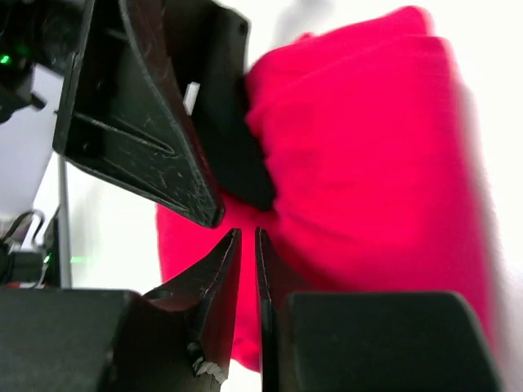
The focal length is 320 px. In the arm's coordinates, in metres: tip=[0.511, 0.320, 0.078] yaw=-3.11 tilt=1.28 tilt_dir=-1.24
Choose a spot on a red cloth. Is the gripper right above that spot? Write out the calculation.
Red cloth: at (353, 116)
Going straight down, the gripper lands at: (248, 236)
Offset right in the image ~ 0.047 m
Offset up in the image ~ 0.054 m
Image right, in the arm's axes = (cos(yaw), sin(yaw)) = (cos(-3.11), sin(-3.11)) = (-1.000, -0.032)
Image up, in the arm's axes = (-sin(yaw), cos(yaw)) = (0.032, -1.000)
Move = offset right * image right + offset up * image up = 0.047 * (-1.000, -0.032) + 0.054 * (0.032, -1.000) = (-0.045, -0.056) m
Goal = tip + move = (0.511, 0.320) + (-0.045, -0.056) = (0.466, 0.264) m
Distance to move = sqrt((-0.045)**2 + (-0.056)**2) = 0.072 m
Lined up (within 0.02 m)? 0.072 >= 0.02, so no
